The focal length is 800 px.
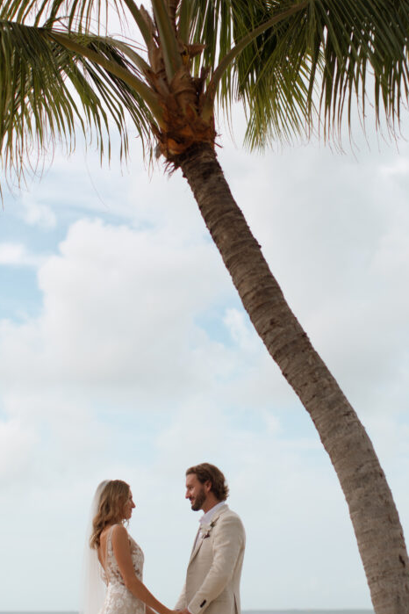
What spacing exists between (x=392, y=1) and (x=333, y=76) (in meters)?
0.67

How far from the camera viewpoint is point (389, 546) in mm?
4060

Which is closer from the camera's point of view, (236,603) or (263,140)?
(236,603)

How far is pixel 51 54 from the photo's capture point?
207 inches

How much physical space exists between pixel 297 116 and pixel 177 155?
230 centimetres

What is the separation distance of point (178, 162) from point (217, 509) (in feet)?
8.25

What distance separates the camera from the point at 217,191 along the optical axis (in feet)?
17.1

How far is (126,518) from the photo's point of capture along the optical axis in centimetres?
611

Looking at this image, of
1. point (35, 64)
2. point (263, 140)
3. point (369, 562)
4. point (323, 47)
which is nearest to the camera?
point (369, 562)

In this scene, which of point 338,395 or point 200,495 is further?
point 200,495

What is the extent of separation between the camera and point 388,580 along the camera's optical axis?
400 cm

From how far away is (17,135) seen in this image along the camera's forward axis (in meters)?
5.89

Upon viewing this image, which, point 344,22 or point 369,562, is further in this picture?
point 344,22

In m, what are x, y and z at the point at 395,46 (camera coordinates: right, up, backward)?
(1.33, 1.81, -5.64)

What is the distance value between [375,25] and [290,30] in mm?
660

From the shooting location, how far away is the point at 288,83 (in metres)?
6.62

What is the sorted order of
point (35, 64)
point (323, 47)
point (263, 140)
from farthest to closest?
point (263, 140) > point (323, 47) > point (35, 64)

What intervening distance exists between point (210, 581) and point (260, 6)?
443cm

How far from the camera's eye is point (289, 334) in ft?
15.2

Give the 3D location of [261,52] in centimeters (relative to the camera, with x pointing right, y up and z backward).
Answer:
(48, 216, -689)

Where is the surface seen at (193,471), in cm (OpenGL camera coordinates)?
(-8, -122, -587)

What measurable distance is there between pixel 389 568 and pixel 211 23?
15.6ft

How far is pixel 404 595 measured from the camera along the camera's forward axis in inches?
156
